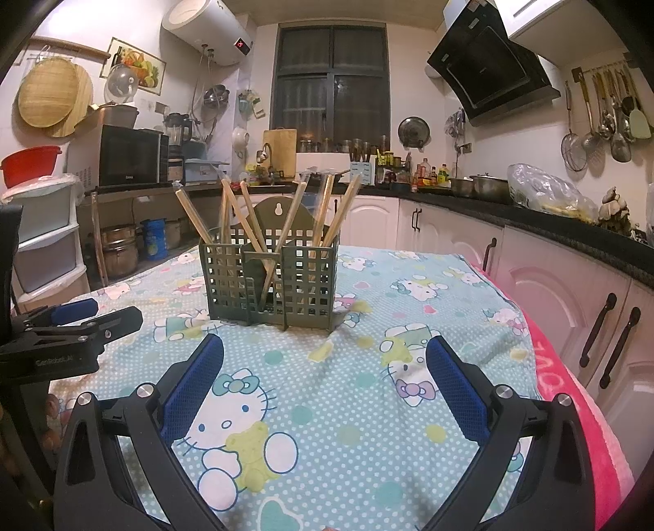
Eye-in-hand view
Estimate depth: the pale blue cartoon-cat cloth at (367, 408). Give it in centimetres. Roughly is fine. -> 19 cm.
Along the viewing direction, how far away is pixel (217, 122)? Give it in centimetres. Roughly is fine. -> 177 cm.
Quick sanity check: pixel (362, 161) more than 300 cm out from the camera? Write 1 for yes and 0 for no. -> 0
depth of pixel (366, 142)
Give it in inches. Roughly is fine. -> Roughly 83 in.
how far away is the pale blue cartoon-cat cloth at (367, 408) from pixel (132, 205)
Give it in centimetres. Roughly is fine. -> The distance is about 163 cm.
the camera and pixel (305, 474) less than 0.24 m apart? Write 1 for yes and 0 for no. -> 1
